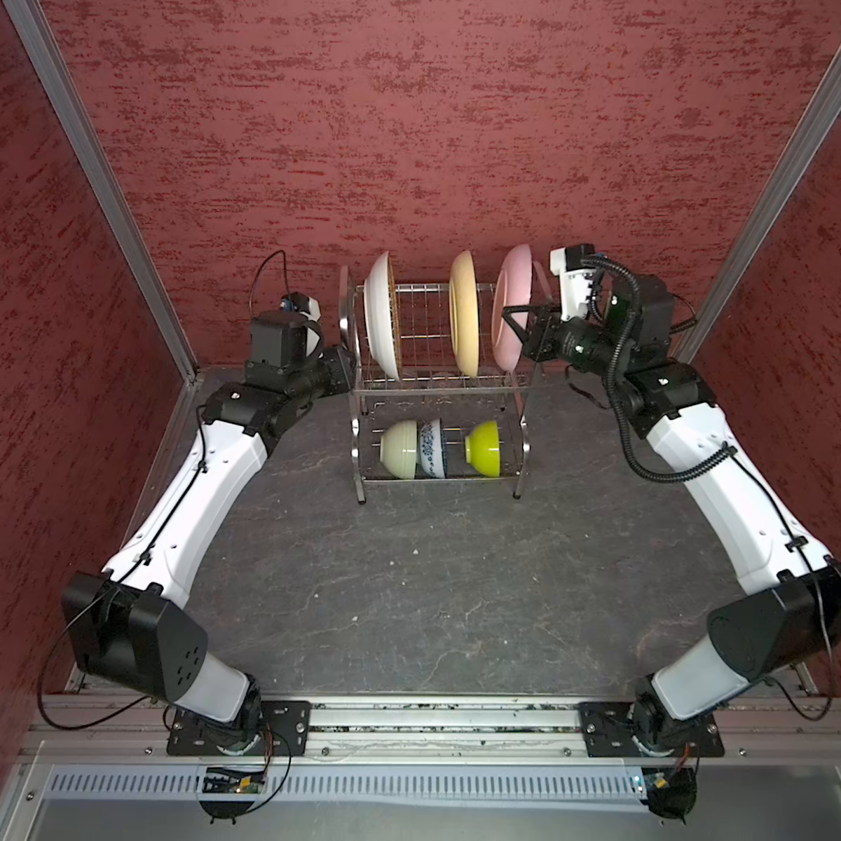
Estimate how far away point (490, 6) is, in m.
0.708
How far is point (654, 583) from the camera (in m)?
0.908
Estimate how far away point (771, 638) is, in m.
0.437
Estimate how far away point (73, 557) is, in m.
0.851
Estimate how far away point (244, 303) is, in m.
1.119
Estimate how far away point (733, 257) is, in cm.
100.4
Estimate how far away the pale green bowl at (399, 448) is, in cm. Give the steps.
Edge pixels: (399, 420), (399, 476)
True size ~ 10.1 cm
Apparent size = 476 - 420 = 56 px
Focal length ~ 510 px
Depth = focal length * true size / apparent size = 510 * 10.1 / 56 = 92.0 cm
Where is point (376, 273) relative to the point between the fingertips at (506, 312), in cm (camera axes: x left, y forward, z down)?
18.7, 1.2, -6.0
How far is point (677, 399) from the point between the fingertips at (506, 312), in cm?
27.7
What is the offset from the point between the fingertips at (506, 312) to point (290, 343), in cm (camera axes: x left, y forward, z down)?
27.7, -13.9, 6.4
